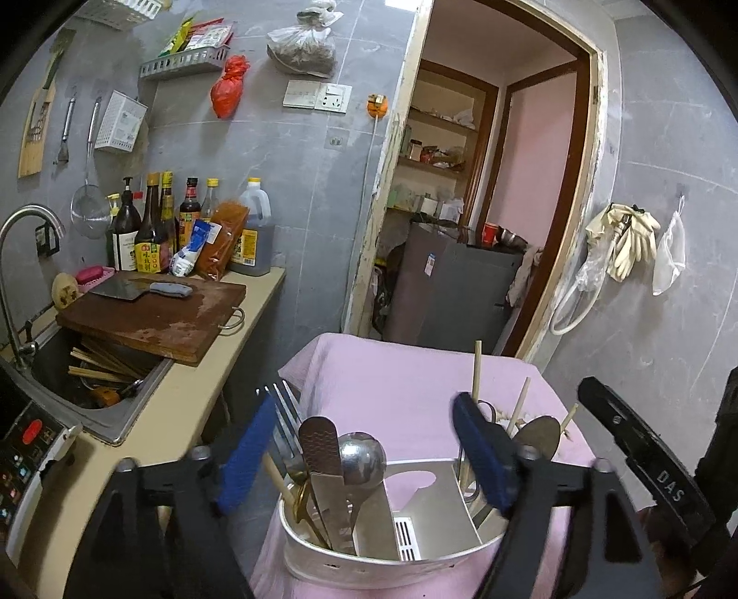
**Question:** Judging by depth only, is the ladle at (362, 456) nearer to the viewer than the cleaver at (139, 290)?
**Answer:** yes

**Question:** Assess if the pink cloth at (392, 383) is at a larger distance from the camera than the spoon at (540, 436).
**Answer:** yes

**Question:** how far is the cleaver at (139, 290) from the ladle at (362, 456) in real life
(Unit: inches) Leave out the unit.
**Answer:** 21.7

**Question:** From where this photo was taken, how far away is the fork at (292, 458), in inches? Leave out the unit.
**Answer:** 5.6

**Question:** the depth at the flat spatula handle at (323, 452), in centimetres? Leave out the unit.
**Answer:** 14.3

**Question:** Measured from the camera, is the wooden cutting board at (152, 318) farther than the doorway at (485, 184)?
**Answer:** no

